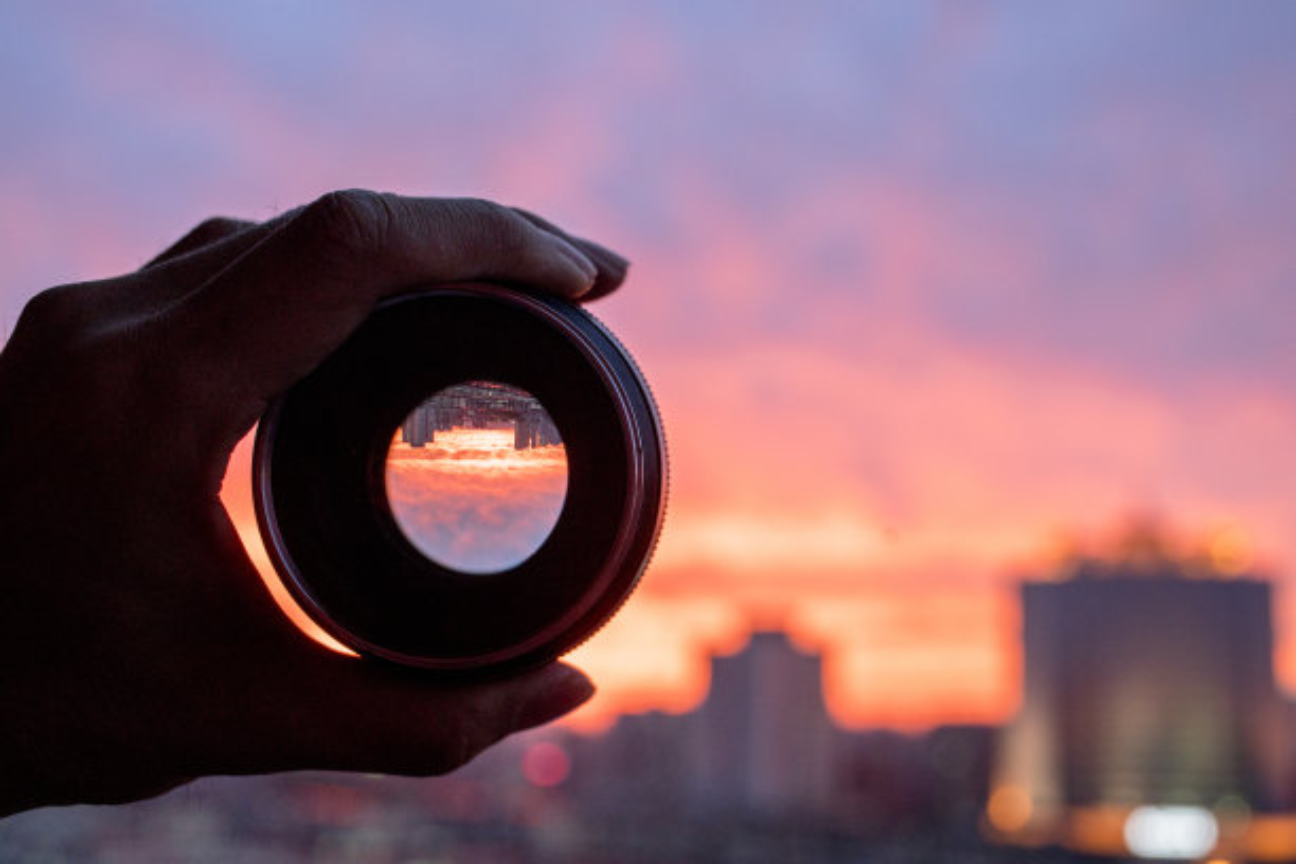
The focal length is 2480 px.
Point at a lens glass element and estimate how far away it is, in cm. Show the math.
Pixel: (477, 477)
Endpoints: (466, 572), (490, 382)
Size in the image = √((490 - 466)² + (572 - 382)²) = 192 px
True size ≈ 3.3 cm
Depth = focal length × true size / size in the image = 2480 × 3.3 / 192 = 42.6 cm
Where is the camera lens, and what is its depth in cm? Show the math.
Pixel: (464, 481)
Endpoints: (270, 549), (655, 414)
Size in the image = √((655 - 270)² + (549 - 414)²) = 408 px
True size ≈ 7.0 cm
Depth = focal length × true size / size in the image = 2480 × 7.0 / 408 = 42.5 cm
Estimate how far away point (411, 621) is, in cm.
42.2
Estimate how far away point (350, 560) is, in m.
0.425
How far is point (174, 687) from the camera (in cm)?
42.9
